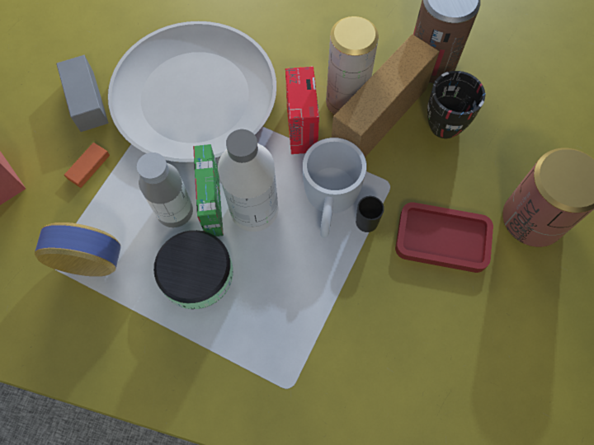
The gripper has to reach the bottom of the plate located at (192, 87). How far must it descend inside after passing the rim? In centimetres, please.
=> 1.8cm
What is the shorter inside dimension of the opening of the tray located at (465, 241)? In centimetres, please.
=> 5.4cm
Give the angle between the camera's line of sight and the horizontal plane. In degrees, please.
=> 68 degrees
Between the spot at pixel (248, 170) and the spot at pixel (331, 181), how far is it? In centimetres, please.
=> 16.5cm
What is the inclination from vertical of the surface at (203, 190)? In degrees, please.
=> 90 degrees
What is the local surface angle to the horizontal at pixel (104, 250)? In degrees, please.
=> 60 degrees
